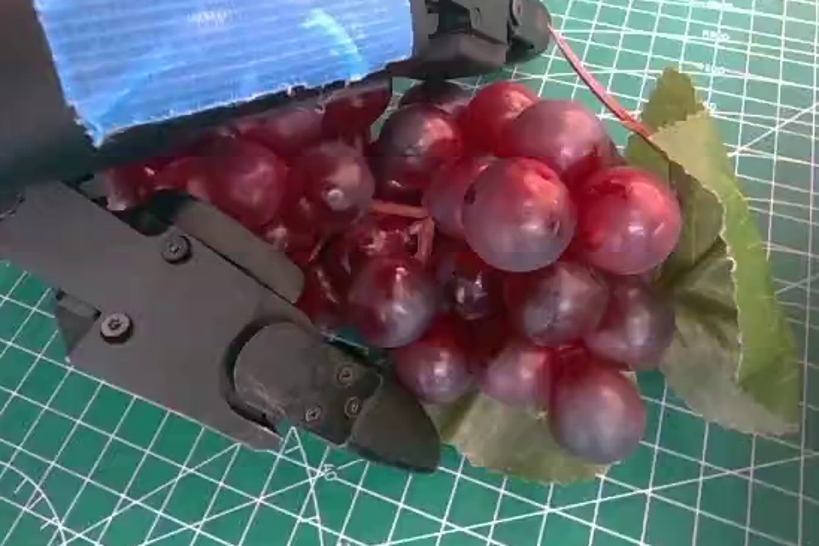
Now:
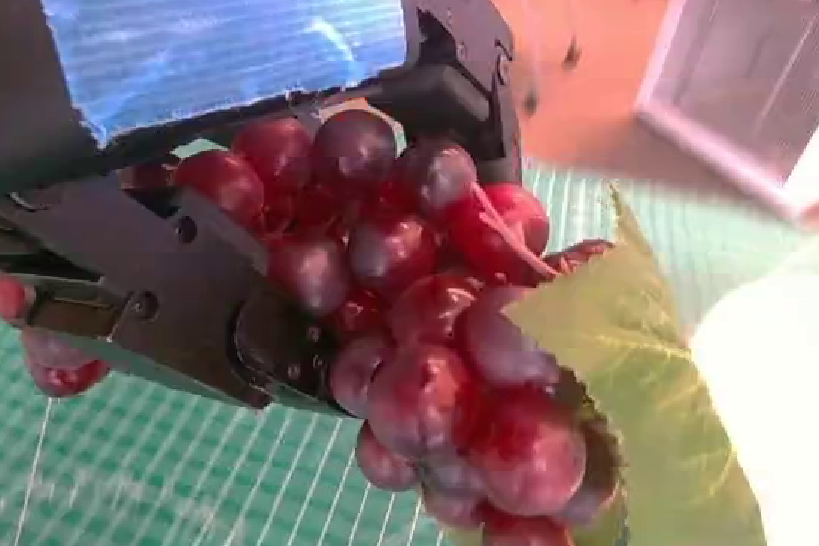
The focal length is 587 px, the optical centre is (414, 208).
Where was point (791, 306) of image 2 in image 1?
out of view
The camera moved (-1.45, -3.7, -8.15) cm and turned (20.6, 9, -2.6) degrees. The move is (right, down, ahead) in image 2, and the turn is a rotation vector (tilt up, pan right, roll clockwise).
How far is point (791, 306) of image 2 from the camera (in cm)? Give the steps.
Match in image 1: out of view, so can't triangulate
Depth ~ 25.0 cm
